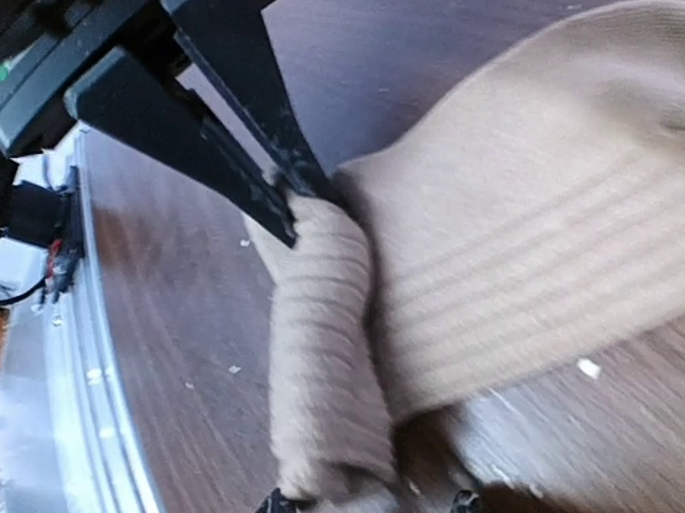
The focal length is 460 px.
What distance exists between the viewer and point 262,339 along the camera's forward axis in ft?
0.51

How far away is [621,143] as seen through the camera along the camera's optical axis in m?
0.09

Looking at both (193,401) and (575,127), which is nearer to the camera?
(575,127)

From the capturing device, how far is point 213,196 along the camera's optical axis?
211 millimetres

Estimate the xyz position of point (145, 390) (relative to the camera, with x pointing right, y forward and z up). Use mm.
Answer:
(-101, 210, -67)

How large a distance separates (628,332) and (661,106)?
0.176 feet

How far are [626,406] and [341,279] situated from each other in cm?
7.2

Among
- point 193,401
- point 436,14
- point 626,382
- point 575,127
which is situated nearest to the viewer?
point 626,382

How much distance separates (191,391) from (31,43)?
145 millimetres

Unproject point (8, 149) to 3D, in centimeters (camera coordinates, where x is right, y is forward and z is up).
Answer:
(-8.0, 8.7, 2.6)

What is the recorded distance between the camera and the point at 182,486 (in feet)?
0.55

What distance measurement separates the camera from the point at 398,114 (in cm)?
14.2

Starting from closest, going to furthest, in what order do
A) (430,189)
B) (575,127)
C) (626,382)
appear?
(626,382), (575,127), (430,189)

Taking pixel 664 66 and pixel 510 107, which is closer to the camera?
pixel 664 66

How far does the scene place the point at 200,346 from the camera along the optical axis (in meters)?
0.18

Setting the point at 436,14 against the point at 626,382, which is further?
the point at 436,14

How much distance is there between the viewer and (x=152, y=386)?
205mm

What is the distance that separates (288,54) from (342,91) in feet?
0.20

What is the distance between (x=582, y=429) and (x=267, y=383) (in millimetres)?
101

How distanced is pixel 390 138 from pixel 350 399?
8.3cm

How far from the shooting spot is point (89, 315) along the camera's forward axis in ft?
1.00

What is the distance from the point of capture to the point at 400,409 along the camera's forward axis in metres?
0.11

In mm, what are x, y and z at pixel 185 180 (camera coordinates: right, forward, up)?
(-87, 242, 43)
